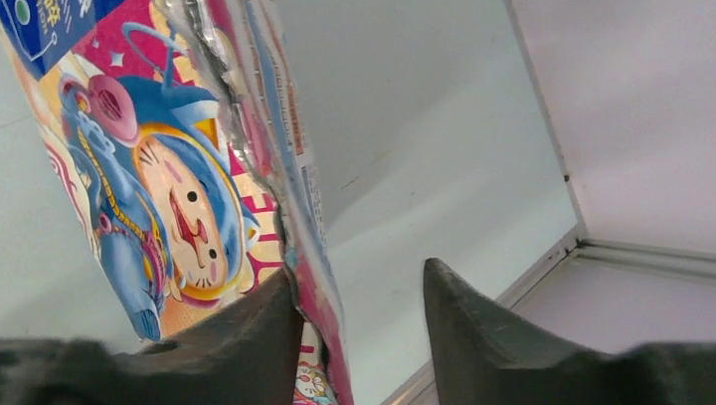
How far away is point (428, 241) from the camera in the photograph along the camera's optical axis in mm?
521

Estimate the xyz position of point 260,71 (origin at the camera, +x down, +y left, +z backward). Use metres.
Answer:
(-0.038, 0.028, -0.124)

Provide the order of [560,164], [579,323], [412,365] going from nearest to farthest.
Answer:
[412,365] < [579,323] < [560,164]

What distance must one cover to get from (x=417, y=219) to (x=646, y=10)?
13.44 inches

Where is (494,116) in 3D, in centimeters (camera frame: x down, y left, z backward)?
(-11.3, -18.1, -56.7)

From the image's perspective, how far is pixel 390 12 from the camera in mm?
484

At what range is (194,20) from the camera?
0.11 metres

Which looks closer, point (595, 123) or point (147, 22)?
point (147, 22)

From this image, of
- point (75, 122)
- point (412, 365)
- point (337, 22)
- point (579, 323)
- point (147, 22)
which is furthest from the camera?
point (579, 323)

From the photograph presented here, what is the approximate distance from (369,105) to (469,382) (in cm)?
41.6

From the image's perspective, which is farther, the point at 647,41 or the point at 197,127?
the point at 647,41

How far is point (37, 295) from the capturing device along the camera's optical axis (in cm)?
34.1

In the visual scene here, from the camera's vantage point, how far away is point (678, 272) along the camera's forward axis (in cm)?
56.5

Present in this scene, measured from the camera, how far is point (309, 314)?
0.13m

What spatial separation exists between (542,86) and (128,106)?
0.57 meters

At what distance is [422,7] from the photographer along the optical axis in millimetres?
503

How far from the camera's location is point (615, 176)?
59.6cm

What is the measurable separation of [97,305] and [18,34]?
23.2 centimetres

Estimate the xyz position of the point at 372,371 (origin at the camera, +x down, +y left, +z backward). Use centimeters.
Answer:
(19.6, -1.7, -49.1)

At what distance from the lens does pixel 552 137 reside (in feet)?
2.05

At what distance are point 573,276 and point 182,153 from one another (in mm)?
646

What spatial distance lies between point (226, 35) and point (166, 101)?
0.225 feet

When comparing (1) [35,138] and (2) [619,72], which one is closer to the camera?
(1) [35,138]
